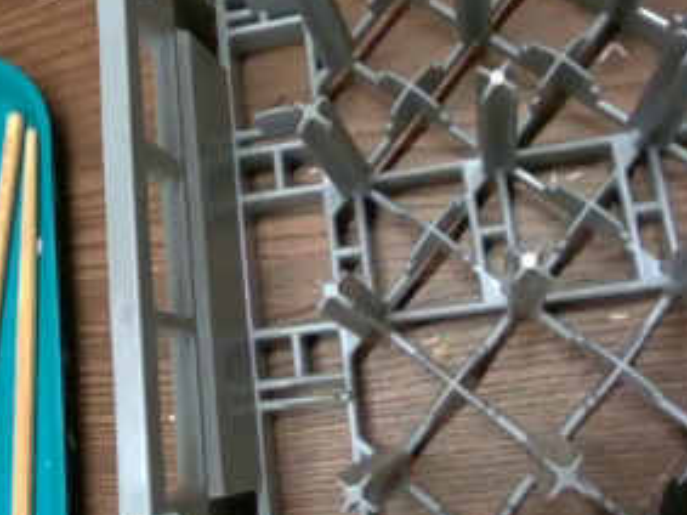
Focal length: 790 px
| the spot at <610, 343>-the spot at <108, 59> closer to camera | spot at <108, 59> |
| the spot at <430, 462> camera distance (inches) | 11 |
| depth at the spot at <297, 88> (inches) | 13 |
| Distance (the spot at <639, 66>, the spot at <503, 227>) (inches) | 3 |
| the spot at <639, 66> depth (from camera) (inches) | 12 |
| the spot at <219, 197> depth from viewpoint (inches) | 11 |
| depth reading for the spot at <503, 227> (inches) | 11 |
